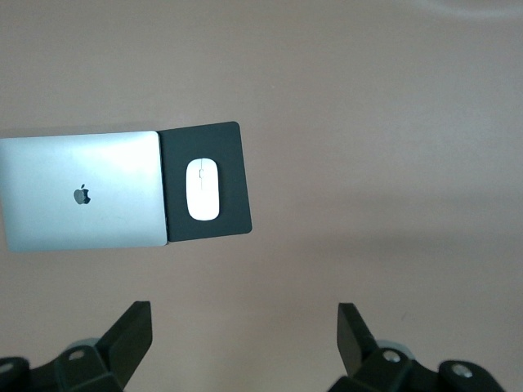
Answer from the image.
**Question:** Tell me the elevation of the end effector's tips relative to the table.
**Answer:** 43.2 centimeters

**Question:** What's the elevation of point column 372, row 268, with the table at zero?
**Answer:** 0.0 centimeters

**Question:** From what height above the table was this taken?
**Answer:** 59.0 centimeters

